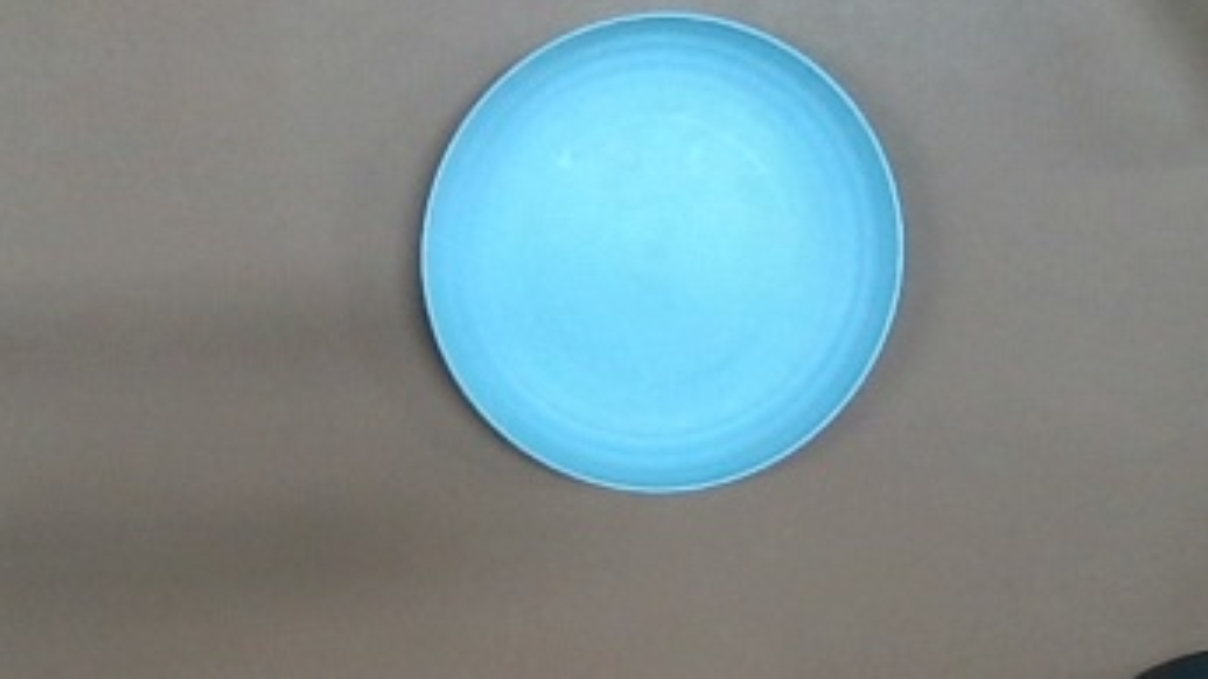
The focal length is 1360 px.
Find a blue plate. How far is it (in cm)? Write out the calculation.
Pixel: (667, 257)
Edges: (421, 253), (905, 253)
Size in pixels = 905 - 421 = 484 px
Physical size: about 20.2 cm
Distance from the camera = focal length * physical size / size in pixels = 1360 * 20.2 / 484 = 56.8 cm
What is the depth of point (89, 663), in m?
0.61
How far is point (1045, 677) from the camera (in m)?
0.62
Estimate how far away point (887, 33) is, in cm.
56.3
